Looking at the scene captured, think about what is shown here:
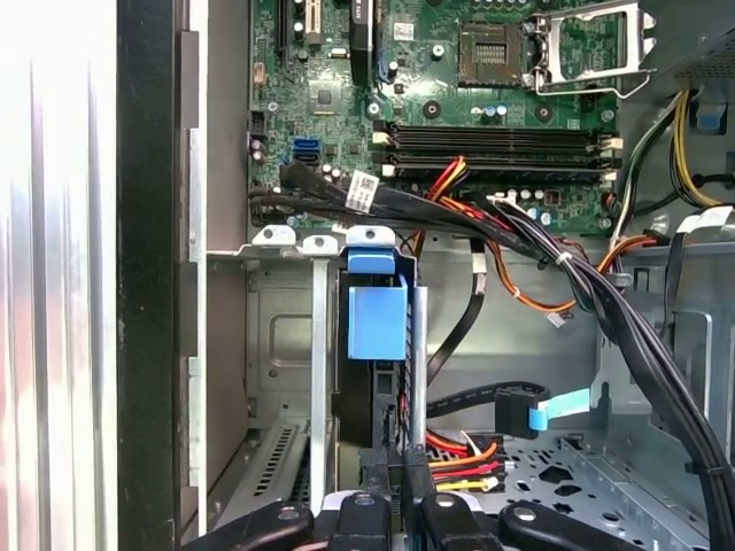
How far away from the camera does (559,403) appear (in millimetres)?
191

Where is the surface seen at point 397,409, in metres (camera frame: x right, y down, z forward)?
(0.012, 0.049, 0.173)

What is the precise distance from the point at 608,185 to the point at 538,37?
108mm

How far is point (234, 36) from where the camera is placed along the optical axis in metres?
0.267

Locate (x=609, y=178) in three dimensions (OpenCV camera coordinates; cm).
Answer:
(15.3, -6.4, 28.3)

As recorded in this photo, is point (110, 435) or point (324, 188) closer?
point (324, 188)

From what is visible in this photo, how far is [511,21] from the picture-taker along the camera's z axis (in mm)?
299

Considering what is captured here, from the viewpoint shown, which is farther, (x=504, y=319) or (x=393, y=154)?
(x=504, y=319)

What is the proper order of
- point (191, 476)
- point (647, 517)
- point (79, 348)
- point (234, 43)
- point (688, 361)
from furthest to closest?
point (79, 348) → point (234, 43) → point (688, 361) → point (647, 517) → point (191, 476)

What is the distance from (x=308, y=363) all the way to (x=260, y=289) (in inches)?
2.40

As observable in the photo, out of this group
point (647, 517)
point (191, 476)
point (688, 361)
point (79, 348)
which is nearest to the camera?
point (191, 476)

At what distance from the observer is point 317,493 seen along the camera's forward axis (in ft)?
0.549

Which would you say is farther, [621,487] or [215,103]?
[621,487]

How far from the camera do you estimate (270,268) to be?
315 mm

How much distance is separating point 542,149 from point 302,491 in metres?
0.249

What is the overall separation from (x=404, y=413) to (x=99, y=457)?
26.4 centimetres

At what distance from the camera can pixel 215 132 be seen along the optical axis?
0.764 feet

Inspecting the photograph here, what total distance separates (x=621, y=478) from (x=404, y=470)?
0.702 feet

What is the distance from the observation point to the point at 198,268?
5.98 inches

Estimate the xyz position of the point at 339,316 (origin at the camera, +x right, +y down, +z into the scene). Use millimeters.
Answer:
(-10, 13, 168)

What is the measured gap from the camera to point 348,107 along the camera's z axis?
300 millimetres

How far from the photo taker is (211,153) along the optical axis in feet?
0.746

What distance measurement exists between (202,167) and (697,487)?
0.280 m
